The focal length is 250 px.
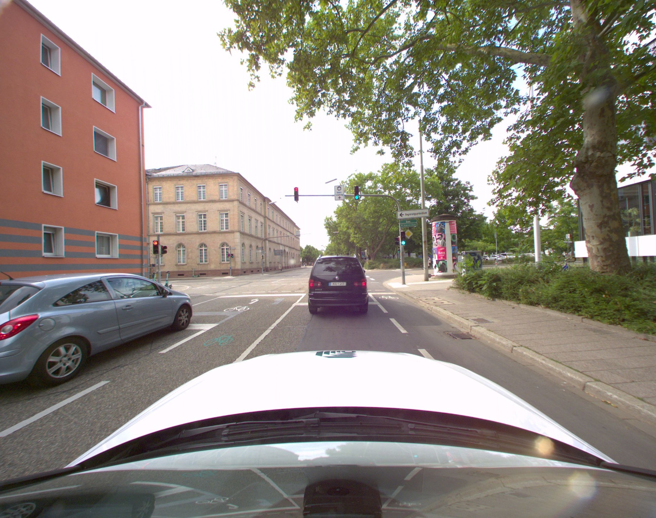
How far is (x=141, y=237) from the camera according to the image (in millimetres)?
15633

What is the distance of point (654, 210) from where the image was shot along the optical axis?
1688 centimetres

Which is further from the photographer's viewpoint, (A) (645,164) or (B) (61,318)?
(A) (645,164)

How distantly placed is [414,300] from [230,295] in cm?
847

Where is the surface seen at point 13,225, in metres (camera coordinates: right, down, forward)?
(-12.35, -1.23, 9.49)

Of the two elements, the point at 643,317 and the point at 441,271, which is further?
the point at 441,271

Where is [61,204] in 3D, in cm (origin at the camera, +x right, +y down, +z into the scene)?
(-1239, -239, 1121)

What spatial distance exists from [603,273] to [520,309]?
5.71 ft

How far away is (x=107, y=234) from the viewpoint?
44.1ft

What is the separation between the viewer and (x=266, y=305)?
8822 millimetres

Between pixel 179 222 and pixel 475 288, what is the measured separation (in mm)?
35957

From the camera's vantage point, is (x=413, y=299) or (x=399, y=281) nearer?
(x=413, y=299)

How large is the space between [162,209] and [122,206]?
70.6 feet

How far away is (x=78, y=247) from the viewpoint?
11.9 m

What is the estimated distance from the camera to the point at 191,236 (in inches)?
1294

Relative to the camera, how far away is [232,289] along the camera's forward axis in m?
15.0

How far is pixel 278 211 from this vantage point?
55059 millimetres

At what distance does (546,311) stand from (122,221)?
19.7 m

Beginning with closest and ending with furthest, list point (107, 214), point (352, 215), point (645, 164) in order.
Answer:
1. point (645, 164)
2. point (107, 214)
3. point (352, 215)

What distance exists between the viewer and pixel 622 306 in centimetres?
432

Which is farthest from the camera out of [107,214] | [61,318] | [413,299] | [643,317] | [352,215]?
[352,215]

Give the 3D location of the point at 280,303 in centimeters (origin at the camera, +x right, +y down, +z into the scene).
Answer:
(-193, 167, 908)

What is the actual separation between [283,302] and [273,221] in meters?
43.3
